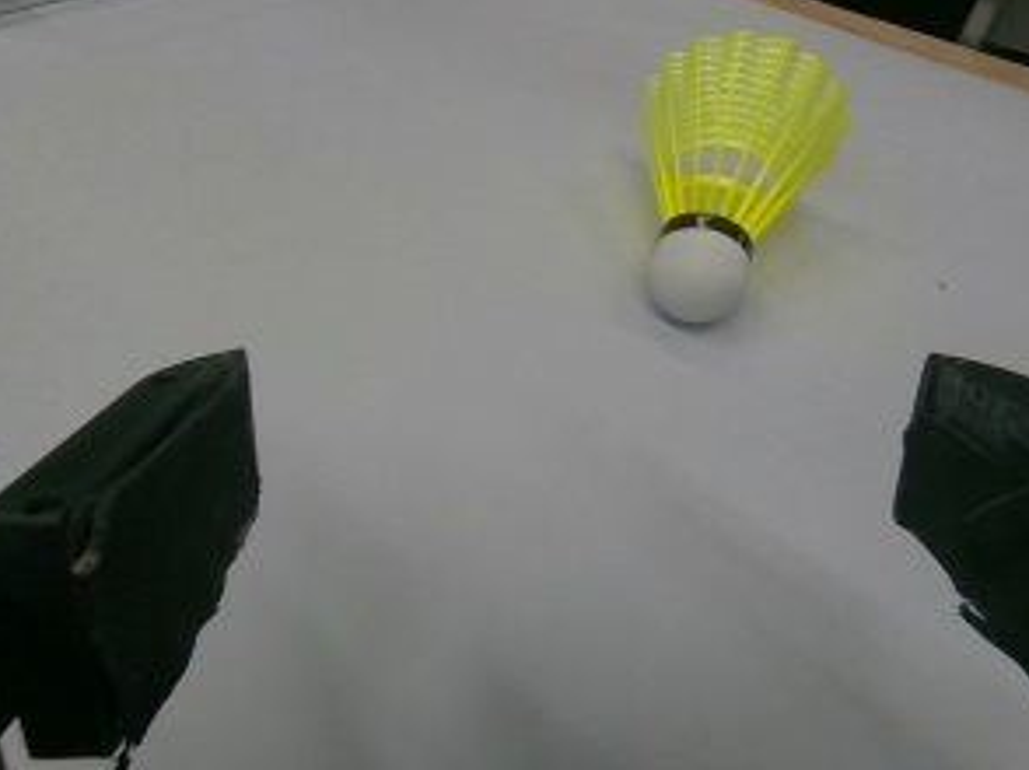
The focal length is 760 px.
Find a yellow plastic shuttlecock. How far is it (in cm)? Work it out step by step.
Location: (743, 96)
Endpoints: (656, 249), (791, 40)
Apparent span = sqrt((791 - 656)**2 + (249 - 40)**2) = 249 px
True span ~ 7.2 cm
Distance from the camera = focal length * true span / apparent span = 760 * 7.2 / 249 = 22.0 cm
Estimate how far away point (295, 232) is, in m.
0.235
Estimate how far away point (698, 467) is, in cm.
18.2
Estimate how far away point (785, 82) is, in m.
0.216
